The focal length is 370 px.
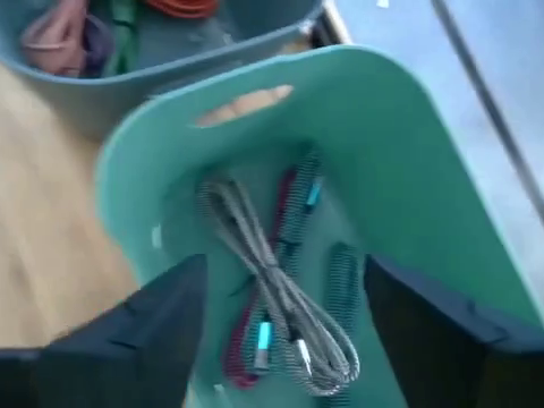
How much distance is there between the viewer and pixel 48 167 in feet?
0.794

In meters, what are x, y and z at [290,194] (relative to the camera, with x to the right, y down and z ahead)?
(0.013, -0.007, 0.271)

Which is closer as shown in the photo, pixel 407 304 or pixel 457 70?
pixel 407 304

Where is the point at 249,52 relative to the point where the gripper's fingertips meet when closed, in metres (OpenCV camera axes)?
(-0.017, -0.090, 0.064)

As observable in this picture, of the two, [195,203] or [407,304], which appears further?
[195,203]

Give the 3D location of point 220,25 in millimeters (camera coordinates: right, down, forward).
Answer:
(-42, -146, 297)

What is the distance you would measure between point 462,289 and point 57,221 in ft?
0.879

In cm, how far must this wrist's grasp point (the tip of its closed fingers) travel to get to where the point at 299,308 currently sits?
13.6

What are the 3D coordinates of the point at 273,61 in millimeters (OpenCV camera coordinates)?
(1, -67, 172)

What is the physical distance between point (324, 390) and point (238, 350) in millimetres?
59

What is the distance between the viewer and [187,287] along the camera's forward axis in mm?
81

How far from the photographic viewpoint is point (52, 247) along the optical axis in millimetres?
234

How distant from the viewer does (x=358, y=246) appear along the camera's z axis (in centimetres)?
29.3

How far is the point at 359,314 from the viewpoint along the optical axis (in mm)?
284

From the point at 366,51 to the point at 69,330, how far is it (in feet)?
0.793

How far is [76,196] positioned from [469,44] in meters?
1.850

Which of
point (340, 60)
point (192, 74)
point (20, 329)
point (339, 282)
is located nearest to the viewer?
point (192, 74)

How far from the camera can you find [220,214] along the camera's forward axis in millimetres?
256

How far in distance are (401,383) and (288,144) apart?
21.1 cm

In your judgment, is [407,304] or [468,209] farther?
[468,209]

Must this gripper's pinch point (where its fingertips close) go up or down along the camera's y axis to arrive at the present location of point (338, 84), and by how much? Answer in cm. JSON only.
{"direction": "up", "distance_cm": 8.7}

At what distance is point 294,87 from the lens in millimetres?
204

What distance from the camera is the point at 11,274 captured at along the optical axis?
0.224 m

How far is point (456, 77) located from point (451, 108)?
0.491 ft

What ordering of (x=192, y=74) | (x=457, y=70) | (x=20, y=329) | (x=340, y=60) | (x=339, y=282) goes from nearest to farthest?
(x=192, y=74)
(x=340, y=60)
(x=20, y=329)
(x=339, y=282)
(x=457, y=70)

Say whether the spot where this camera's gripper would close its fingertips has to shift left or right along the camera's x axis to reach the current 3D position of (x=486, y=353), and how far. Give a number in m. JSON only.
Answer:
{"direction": "right", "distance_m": 0.028}

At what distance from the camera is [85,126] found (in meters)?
0.225
